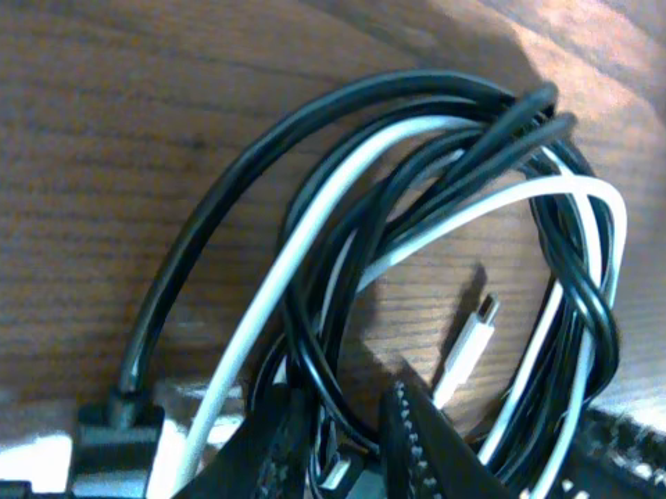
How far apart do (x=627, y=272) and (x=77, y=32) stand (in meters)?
0.167

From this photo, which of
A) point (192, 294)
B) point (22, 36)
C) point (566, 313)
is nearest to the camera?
point (22, 36)

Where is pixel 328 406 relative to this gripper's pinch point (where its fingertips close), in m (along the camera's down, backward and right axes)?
(0.000, -0.001, -0.003)

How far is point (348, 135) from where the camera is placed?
9.3cm

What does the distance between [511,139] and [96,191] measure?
0.275ft

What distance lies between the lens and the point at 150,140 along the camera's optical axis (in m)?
0.081

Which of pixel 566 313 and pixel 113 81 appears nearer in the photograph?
pixel 113 81

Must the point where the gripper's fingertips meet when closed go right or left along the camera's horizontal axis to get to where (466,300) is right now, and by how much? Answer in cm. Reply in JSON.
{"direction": "right", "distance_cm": 3.5}

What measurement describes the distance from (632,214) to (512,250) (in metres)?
0.052

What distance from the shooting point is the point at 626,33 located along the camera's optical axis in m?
0.121

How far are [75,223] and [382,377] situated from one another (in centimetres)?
7.8

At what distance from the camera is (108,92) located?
7.6cm

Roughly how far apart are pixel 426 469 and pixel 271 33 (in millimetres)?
79

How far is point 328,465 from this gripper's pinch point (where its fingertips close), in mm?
20

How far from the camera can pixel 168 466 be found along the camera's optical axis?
98 millimetres

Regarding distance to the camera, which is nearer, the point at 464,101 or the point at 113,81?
the point at 113,81

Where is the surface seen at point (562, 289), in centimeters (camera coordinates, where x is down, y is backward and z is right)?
(1.1, -12.0, 6.2)

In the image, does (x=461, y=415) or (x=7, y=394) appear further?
(x=461, y=415)

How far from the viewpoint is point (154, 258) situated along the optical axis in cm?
8.7

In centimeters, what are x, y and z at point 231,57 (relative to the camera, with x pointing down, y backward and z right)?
(-3.5, -8.3, -1.9)

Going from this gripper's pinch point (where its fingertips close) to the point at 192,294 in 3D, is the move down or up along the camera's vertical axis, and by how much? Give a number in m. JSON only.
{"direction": "up", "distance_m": 0.025}

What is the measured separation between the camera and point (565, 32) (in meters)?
0.112

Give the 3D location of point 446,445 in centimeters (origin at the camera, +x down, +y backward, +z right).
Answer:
(2.9, -6.6, 1.7)

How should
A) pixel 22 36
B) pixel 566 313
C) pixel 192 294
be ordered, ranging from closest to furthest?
1. pixel 22 36
2. pixel 192 294
3. pixel 566 313

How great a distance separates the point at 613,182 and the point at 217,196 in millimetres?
119

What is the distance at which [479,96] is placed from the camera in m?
0.098

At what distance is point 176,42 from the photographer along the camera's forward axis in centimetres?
7.8
